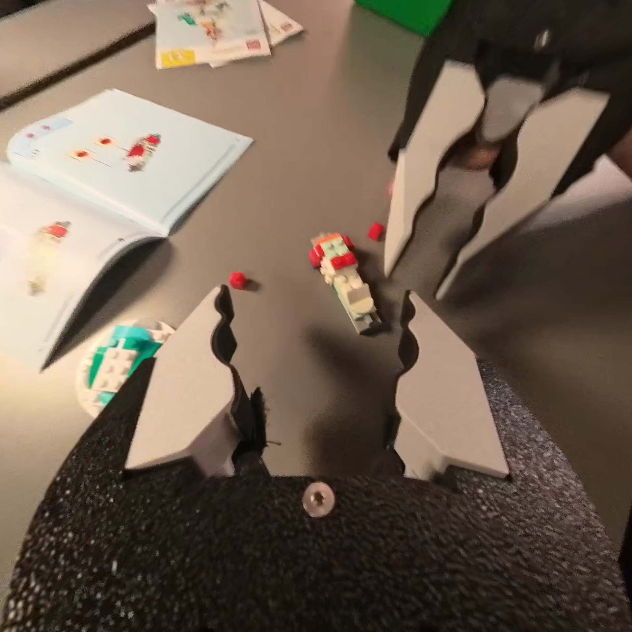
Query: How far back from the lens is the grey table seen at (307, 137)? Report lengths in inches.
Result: It's roughly 10.0in from the lens.
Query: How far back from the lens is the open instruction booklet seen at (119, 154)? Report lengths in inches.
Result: It's roughly 9.3in from the lens.
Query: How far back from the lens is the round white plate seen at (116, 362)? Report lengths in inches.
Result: It's roughly 6.0in from the lens.
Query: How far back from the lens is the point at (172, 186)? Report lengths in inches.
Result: It's roughly 8.8in from the lens.
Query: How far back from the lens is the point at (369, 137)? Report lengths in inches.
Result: It's roughly 10.0in from the lens.
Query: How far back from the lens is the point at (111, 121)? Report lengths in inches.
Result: It's roughly 10.0in from the lens.
